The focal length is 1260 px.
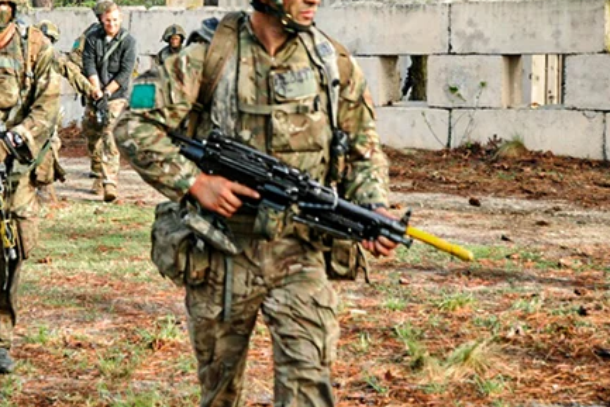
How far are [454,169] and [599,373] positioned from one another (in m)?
9.59

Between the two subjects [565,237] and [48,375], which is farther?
[565,237]

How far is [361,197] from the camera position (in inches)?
167

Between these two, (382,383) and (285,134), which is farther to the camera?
(382,383)

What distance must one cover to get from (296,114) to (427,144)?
13.4 m

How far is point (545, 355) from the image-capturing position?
6.89m

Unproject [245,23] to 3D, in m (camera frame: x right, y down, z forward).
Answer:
(-0.20, -0.61, 4.26)

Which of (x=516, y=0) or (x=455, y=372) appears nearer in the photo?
(x=455, y=372)

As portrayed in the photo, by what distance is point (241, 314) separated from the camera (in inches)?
166

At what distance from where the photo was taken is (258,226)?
4.09m

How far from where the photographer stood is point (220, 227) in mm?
4159

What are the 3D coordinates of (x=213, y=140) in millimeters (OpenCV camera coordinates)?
(-302, -209, 4136)

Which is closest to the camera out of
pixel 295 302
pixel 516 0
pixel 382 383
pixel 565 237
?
pixel 295 302

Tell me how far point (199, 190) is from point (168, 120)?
27 cm

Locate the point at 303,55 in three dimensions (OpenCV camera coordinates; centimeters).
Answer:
(-1, -50, 423)

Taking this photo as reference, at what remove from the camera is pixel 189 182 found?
4.09 meters

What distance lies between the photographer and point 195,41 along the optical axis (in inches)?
165

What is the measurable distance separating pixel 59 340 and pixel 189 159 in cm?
349

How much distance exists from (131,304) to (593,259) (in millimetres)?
3758

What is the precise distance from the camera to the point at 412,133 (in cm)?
1762

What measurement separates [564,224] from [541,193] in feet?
6.89

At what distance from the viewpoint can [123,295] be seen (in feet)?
28.6

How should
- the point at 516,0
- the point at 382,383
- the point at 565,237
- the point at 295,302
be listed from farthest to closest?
the point at 516,0, the point at 565,237, the point at 382,383, the point at 295,302
